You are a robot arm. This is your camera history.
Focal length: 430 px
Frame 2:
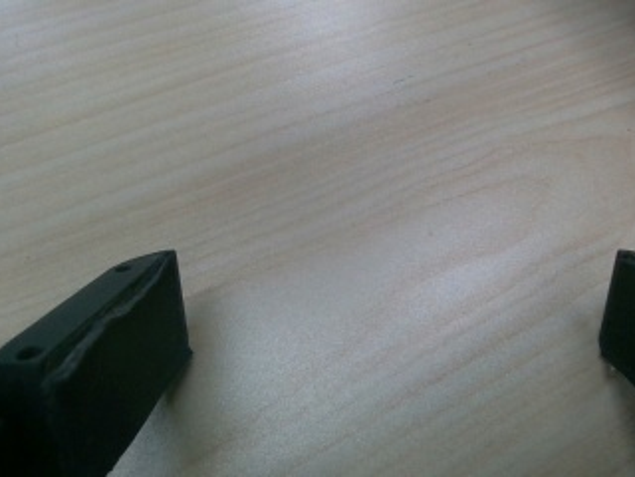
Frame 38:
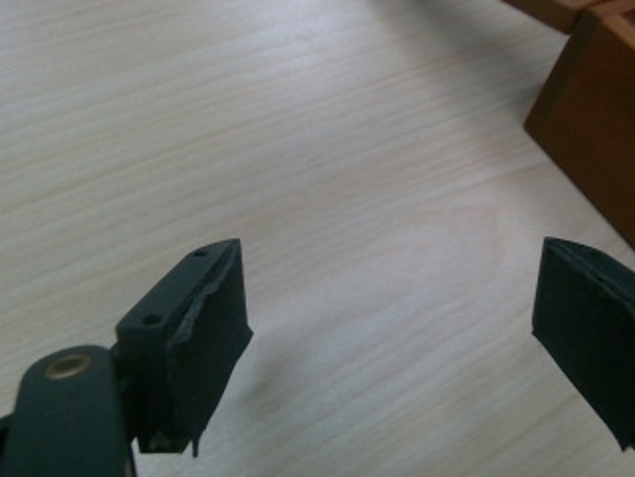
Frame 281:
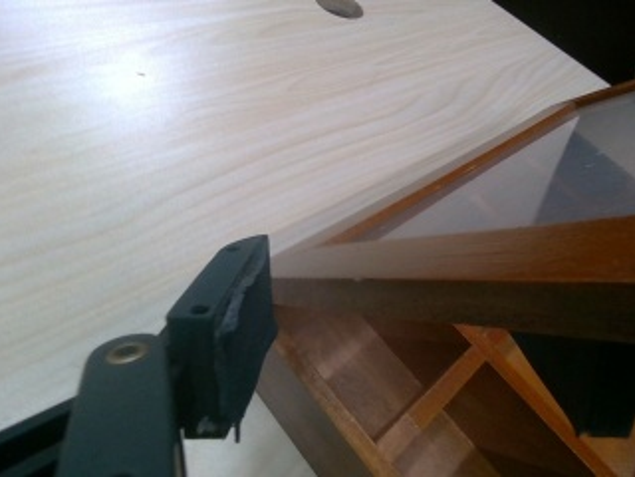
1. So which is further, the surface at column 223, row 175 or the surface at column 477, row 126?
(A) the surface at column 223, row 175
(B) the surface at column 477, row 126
B
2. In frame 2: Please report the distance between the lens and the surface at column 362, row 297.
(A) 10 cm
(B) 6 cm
A
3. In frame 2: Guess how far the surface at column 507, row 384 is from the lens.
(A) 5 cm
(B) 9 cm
B
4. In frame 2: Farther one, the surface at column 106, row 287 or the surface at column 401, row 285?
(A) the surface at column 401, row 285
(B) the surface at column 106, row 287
A
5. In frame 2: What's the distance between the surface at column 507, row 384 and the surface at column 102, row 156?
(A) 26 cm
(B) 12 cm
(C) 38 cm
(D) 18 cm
B
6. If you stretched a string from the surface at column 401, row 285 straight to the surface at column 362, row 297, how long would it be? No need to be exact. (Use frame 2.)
1 cm.
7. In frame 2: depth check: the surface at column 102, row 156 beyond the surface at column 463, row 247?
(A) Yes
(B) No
A
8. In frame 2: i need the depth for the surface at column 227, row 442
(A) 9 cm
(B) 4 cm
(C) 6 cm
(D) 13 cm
A
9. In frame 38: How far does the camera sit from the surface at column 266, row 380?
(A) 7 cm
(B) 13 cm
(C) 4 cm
B
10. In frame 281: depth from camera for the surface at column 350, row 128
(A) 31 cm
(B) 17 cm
A
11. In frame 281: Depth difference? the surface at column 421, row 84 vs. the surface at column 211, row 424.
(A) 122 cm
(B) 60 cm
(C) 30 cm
C
